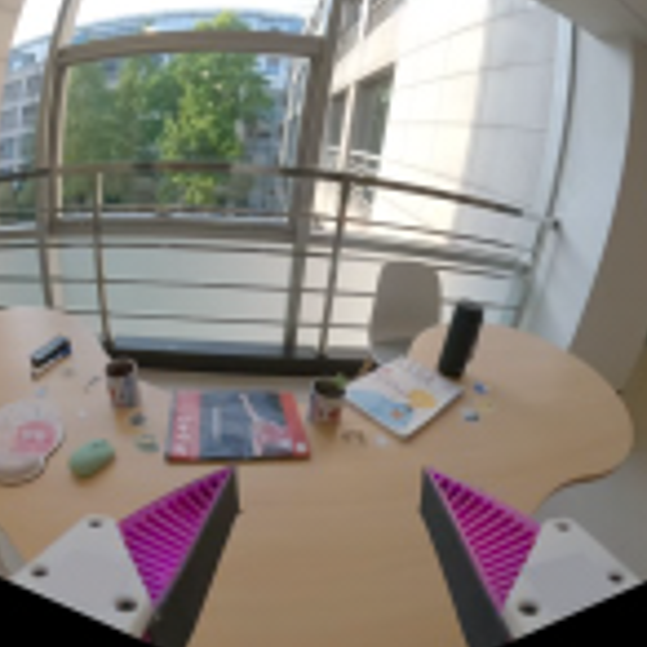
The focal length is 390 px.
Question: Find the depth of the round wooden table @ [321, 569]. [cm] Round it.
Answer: I'd say 50cm.

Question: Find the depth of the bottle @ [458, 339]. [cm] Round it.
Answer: I'd say 101cm.

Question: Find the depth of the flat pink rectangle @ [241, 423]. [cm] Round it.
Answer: I'd say 77cm.

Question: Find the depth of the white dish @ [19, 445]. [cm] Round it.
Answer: I'd say 56cm.

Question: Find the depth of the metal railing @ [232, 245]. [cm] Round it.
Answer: I'd say 201cm.

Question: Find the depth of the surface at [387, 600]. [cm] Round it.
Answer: I'd say 46cm.

